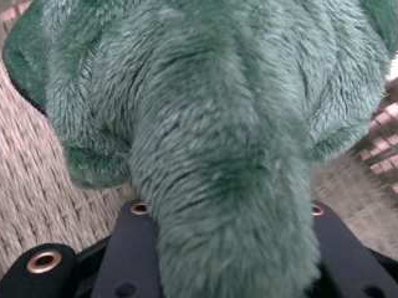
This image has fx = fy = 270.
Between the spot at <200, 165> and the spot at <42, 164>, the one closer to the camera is the spot at <200, 165>.
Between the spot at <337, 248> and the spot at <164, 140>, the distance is 5 centimetres.
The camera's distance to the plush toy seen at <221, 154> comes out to 6 centimetres.
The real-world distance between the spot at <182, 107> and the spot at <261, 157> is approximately 2 centimetres.
